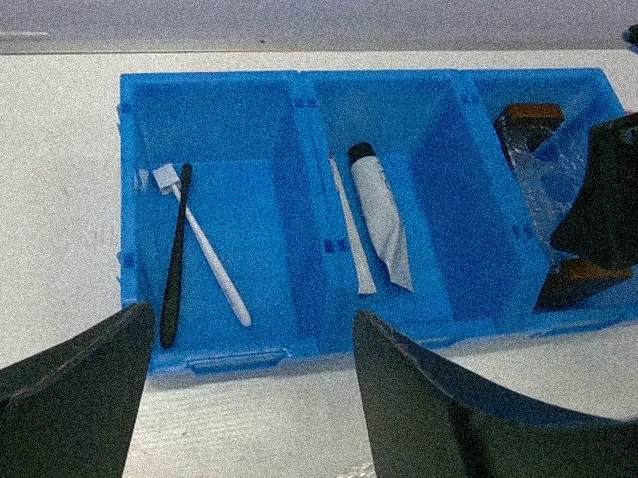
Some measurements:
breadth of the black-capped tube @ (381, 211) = 0.031 m
